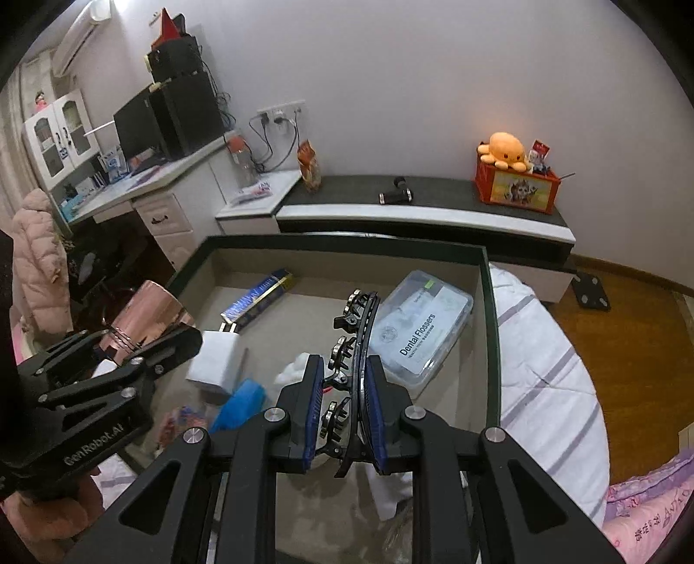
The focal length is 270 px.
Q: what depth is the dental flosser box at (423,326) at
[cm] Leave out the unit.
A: 17.8
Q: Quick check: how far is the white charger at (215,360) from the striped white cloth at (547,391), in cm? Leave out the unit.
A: 26.7
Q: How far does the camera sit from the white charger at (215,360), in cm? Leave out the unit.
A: 19.5
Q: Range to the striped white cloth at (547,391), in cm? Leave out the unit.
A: 15.5
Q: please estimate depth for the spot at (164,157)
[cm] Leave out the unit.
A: 99.4
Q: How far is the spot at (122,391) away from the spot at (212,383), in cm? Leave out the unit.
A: 10.9
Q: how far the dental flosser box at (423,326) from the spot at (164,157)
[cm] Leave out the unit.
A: 144.8
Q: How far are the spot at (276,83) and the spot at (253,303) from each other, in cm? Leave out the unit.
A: 115.9
